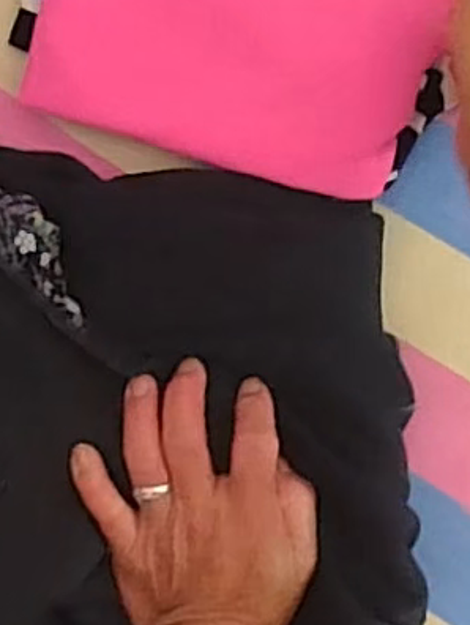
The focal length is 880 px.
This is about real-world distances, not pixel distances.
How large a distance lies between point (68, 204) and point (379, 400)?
0.595 ft

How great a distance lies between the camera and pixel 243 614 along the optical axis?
0.426 m

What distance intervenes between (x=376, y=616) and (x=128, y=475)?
135mm

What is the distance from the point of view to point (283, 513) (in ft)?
1.435

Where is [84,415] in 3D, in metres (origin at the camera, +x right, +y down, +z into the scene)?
(-0.068, 0.045, 0.423)

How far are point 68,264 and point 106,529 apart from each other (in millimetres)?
122

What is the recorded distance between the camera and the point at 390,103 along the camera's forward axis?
16.74 inches

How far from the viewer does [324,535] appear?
1.460 feet

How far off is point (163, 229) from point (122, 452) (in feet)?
0.347

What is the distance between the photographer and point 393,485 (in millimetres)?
449

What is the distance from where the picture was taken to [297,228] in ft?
1.483

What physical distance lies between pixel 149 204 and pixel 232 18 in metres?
0.102

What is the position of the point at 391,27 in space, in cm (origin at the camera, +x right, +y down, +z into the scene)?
(7.7, -14.1, 41.7)

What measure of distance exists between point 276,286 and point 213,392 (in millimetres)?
61

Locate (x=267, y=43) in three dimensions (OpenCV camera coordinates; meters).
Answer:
(0.016, -0.135, 0.429)

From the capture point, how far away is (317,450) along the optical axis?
449 mm

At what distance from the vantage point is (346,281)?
17.87 inches

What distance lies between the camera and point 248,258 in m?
0.450
